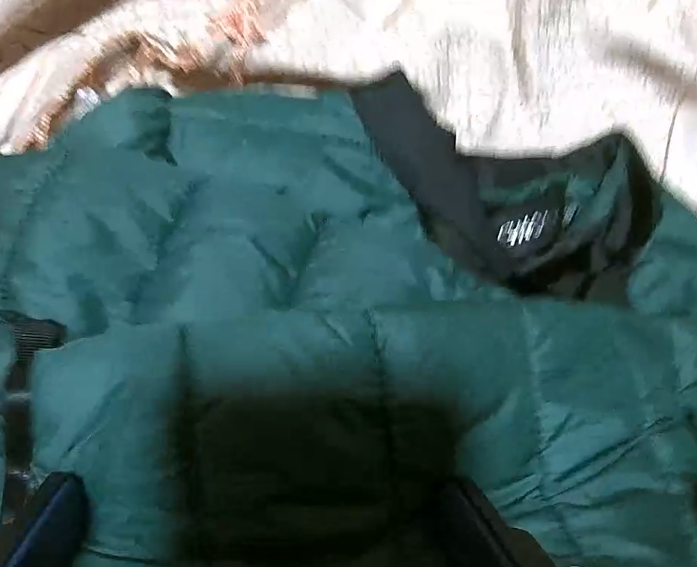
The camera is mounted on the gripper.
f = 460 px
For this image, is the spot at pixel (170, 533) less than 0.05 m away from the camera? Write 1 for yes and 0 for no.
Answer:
0
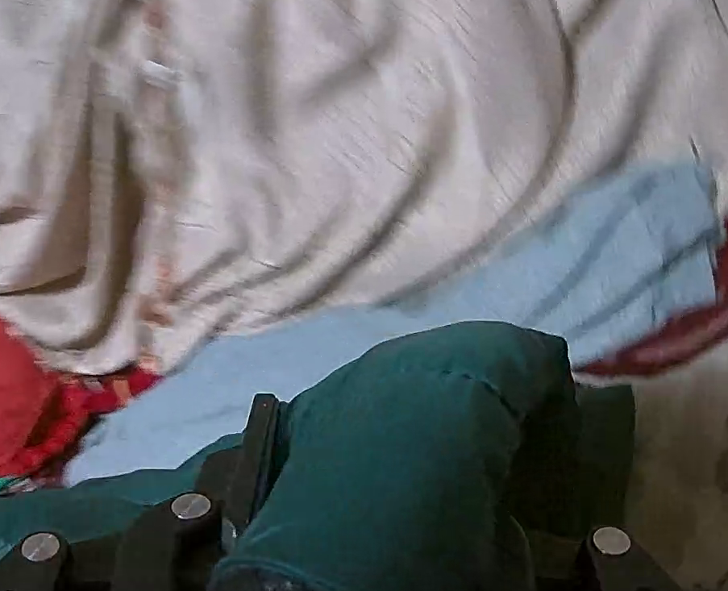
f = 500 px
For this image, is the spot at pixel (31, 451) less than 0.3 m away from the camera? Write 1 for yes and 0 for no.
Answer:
0
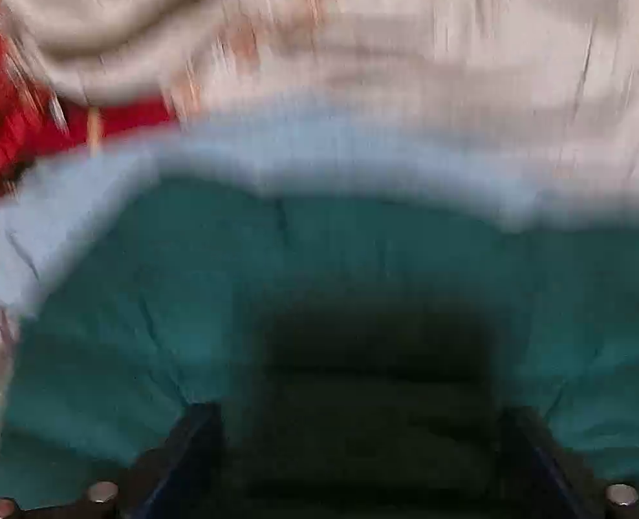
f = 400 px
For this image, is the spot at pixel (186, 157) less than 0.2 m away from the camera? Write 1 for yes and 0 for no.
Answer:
0
